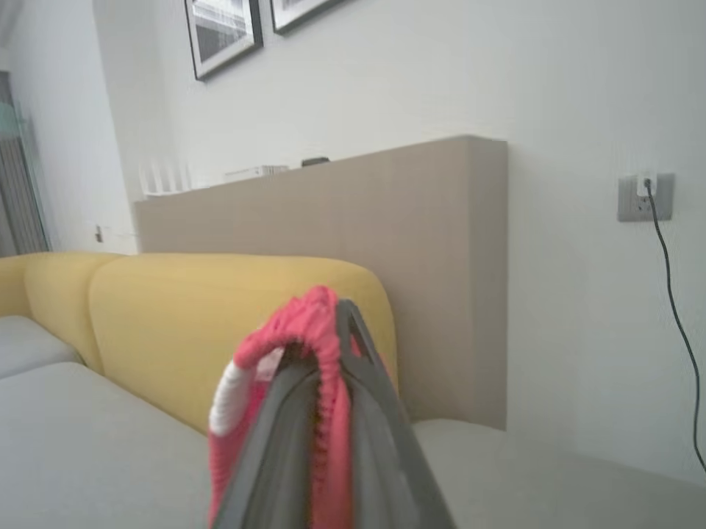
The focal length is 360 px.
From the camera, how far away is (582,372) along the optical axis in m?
0.86

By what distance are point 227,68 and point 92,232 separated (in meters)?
1.34

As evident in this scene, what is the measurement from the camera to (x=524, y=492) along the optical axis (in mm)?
501

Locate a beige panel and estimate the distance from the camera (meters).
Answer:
(373,214), 0.805 meters

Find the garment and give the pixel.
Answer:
(298,330)

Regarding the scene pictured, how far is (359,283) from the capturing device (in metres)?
0.62

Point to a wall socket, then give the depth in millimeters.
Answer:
[644, 198], 729 millimeters

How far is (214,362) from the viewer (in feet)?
2.42

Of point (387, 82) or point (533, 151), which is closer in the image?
point (533, 151)

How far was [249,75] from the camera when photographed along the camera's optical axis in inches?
53.83

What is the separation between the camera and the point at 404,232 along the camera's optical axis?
0.77 meters

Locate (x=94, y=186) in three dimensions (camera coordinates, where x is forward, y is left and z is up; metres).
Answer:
(1.851, 1.431, 0.430)

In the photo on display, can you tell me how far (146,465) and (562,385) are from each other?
902mm

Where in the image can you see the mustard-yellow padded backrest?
(173, 307)

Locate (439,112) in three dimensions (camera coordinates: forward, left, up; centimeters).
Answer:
(95.4, -22.4, 40.1)

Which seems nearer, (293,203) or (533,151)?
(533,151)

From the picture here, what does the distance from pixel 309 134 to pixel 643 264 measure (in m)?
0.99

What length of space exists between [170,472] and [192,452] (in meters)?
0.06

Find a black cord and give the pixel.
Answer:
(673, 306)

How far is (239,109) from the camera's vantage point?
1440 millimetres

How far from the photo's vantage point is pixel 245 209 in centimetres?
109.3

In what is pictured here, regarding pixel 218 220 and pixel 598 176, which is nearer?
pixel 598 176
